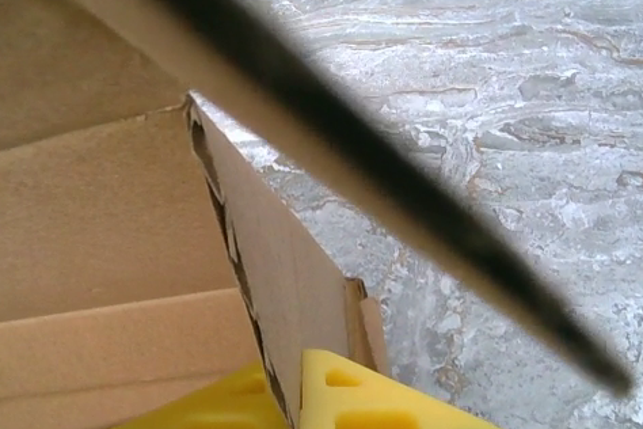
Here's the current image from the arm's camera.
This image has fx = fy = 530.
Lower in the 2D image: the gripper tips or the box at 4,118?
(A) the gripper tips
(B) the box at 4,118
(A)

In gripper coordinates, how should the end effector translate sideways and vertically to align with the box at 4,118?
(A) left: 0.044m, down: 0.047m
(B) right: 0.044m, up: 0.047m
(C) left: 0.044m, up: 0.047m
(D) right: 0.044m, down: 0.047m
(C)

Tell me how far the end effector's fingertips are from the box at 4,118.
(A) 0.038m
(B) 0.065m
(B)

